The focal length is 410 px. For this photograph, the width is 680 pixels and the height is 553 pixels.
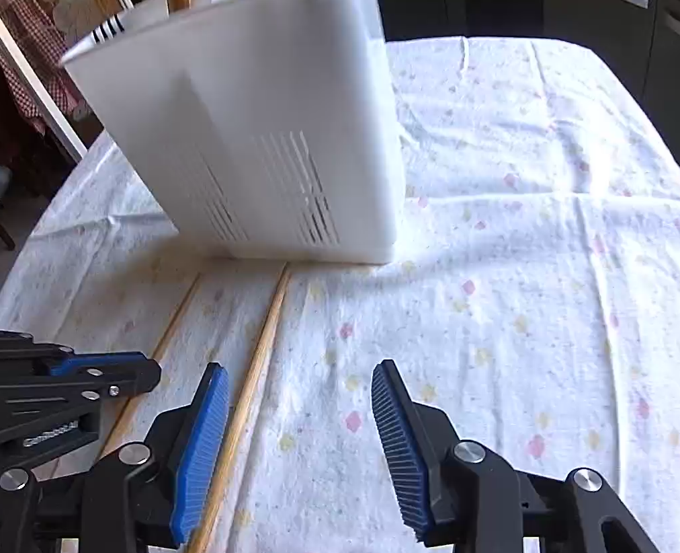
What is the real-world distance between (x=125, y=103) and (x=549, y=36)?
1.02 meters

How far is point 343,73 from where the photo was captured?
0.13 metres

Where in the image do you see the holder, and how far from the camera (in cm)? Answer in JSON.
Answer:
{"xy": [265, 128], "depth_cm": 16.1}

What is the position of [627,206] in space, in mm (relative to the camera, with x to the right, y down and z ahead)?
(188, -44, 218)

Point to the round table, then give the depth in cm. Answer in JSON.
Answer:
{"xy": [568, 269], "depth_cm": 20.7}

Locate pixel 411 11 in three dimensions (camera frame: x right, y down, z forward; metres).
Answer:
(0.350, -1.170, 1.560)

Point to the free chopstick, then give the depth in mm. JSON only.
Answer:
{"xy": [255, 370], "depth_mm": 208}

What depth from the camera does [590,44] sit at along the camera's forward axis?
2.078ft

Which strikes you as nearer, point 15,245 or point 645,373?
point 645,373

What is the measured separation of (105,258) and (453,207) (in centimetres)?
26.1

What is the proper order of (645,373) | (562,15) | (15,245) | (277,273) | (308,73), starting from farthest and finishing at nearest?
(15,245) > (562,15) > (277,273) > (645,373) > (308,73)

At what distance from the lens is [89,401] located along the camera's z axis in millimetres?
132

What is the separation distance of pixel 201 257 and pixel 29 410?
0.558ft

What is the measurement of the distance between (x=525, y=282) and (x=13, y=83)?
60.00 inches

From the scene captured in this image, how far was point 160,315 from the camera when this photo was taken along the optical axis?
245mm

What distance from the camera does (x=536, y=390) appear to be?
17.5cm

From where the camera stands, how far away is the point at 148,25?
122 millimetres

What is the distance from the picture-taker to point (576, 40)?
0.68m

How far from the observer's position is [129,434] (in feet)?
0.66

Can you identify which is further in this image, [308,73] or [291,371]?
[291,371]
